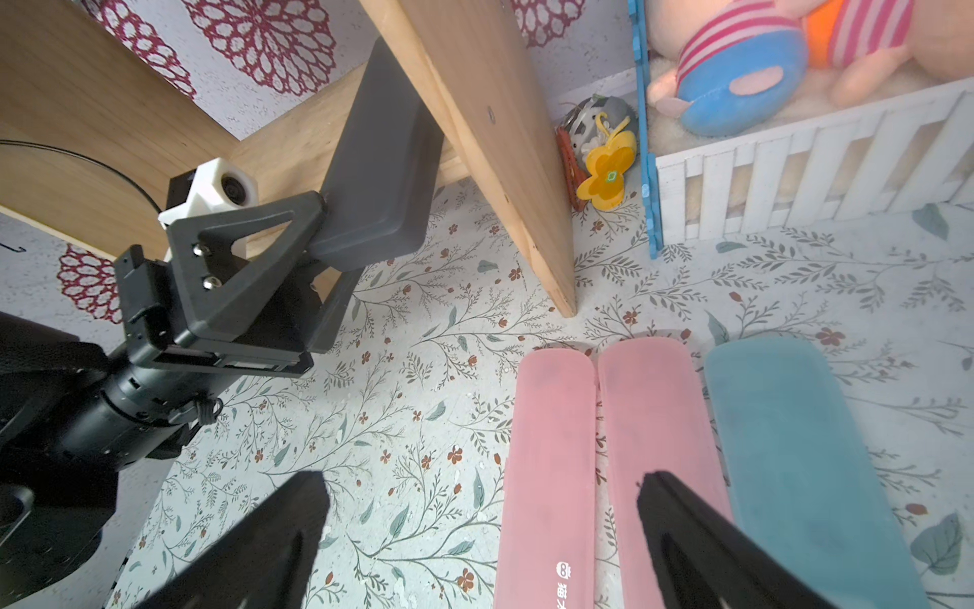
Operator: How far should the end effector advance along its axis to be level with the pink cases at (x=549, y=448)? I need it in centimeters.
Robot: 15.3 cm
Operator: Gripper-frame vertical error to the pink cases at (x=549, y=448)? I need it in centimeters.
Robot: down 15.8 cm
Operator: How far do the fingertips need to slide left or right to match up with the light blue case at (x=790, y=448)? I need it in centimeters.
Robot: right 21.1 cm
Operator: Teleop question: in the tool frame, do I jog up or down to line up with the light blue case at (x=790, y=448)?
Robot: down
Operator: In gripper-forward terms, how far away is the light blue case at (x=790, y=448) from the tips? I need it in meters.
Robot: 0.106 m
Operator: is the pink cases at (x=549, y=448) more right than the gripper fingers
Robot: yes
